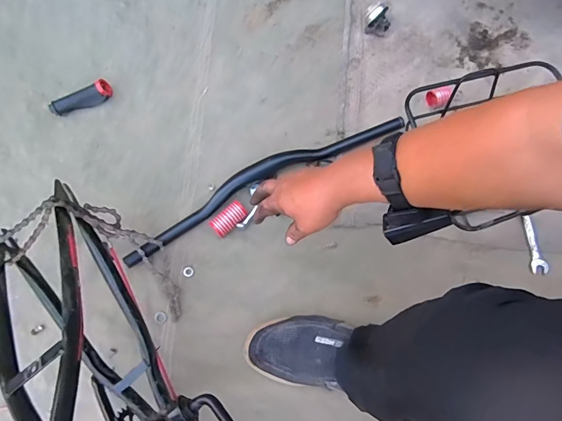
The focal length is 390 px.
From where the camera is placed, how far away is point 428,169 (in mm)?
342

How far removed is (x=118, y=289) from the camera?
1.831 ft

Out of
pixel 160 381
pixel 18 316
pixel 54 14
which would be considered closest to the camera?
pixel 160 381

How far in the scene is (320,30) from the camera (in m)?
0.756

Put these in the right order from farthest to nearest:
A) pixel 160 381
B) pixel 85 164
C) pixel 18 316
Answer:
1. pixel 85 164
2. pixel 18 316
3. pixel 160 381

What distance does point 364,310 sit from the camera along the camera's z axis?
64.8 cm

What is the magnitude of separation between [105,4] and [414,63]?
2.026 ft

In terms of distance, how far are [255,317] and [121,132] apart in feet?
1.360

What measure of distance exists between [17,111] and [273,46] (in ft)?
1.614

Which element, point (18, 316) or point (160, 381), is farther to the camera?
point (18, 316)

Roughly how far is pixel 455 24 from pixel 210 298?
2.301 ft

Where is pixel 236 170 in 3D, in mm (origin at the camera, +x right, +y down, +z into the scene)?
(-79, -72, 701)

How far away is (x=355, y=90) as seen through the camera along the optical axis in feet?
2.387

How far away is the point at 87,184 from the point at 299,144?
383 millimetres

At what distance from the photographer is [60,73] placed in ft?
2.423

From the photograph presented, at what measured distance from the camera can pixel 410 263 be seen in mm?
672

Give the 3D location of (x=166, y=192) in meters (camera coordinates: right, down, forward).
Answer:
(-0.204, -0.032, 0.689)

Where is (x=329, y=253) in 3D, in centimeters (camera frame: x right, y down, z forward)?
(8.3, 7.4, 66.8)

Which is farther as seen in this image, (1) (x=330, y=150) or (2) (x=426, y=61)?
(2) (x=426, y=61)

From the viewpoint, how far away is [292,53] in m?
0.756

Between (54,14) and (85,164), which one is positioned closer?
(85,164)

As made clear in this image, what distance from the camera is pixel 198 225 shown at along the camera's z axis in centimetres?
65.6

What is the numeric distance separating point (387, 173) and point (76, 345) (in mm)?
357
